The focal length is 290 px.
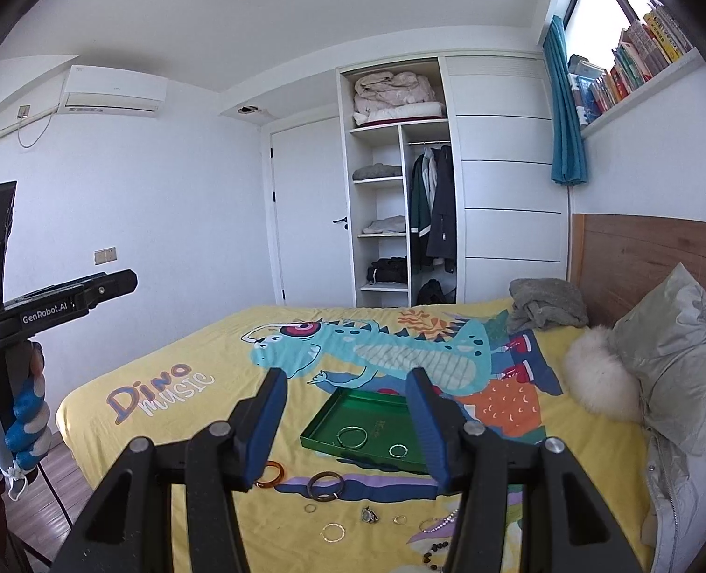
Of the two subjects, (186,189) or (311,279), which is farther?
(311,279)

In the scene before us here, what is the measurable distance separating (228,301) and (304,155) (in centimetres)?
154.0

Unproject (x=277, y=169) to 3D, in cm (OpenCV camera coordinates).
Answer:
(-75.8, -119.2, 266.6)

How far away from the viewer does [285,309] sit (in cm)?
163.9

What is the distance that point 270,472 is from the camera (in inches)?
19.60

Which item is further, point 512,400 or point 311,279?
point 311,279

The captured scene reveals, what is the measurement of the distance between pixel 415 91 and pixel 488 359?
70.70 inches

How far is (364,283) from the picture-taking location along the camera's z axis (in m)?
2.134

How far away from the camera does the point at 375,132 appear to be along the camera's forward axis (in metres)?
1.815

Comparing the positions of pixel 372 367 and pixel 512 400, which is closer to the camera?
pixel 512 400

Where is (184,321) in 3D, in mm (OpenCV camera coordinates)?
(-1309, 258, 1937)

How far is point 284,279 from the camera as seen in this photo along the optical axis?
293.8 cm

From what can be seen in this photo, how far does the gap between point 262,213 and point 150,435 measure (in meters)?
2.537

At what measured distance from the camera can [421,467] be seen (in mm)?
468

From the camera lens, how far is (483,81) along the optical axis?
131.8 centimetres

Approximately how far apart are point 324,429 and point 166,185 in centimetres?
203.2

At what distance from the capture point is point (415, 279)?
1.965 m
